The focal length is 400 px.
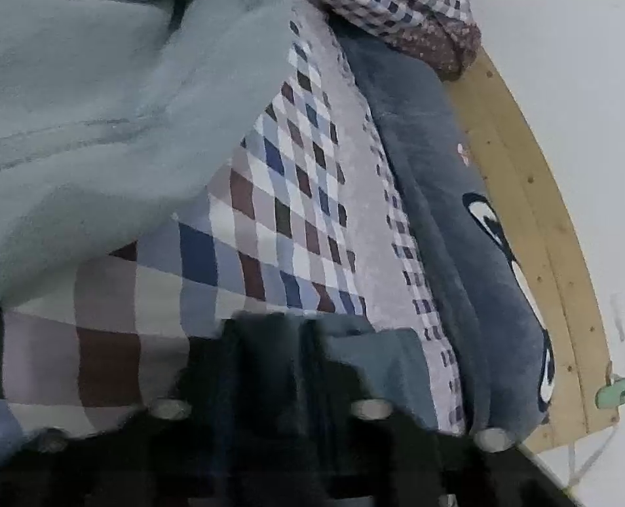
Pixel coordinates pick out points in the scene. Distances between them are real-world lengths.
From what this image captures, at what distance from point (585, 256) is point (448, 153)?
1.660 feet

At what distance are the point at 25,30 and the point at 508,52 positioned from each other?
1.378m

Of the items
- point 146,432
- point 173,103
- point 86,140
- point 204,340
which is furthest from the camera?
point 204,340

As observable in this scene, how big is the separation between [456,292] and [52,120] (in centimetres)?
68.9

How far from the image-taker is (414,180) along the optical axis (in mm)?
778

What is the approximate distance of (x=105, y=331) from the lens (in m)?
0.113

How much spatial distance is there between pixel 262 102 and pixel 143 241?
69 mm

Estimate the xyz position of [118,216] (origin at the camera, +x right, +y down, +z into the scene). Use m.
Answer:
(-0.056, -0.010, 0.107)

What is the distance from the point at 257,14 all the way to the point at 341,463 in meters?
0.156

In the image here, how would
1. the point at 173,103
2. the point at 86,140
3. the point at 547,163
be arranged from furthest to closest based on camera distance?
the point at 547,163, the point at 173,103, the point at 86,140

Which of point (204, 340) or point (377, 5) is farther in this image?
point (377, 5)

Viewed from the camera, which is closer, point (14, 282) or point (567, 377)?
point (14, 282)

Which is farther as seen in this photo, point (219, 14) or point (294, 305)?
point (294, 305)

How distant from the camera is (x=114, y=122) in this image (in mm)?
115

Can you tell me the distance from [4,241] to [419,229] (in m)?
0.730

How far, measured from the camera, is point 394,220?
693mm

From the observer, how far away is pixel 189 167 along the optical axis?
128 millimetres

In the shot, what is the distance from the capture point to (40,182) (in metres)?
0.087

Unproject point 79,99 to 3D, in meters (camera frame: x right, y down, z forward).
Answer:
(-0.072, -0.048, 0.104)

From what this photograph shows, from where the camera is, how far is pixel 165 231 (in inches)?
6.06

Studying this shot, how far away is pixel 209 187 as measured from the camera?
0.197 meters

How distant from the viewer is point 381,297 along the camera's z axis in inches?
18.21

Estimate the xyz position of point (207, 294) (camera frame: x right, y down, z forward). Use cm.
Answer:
(-4.5, 1.8, 17.0)
